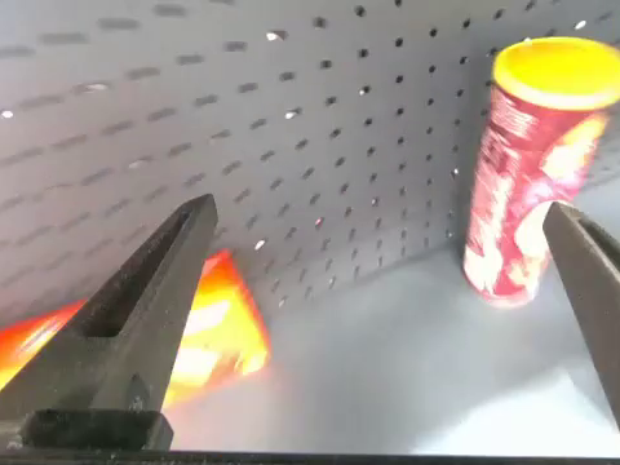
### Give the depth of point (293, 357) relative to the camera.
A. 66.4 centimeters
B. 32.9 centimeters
B

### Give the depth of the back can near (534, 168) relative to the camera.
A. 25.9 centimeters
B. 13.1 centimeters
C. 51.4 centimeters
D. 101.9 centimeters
A

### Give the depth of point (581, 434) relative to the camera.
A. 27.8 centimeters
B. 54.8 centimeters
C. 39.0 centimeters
A

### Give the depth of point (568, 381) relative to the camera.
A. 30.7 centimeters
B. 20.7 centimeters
A

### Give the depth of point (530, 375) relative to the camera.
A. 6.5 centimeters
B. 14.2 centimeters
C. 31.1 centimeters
C

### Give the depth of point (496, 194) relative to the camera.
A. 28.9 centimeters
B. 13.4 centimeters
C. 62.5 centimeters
A

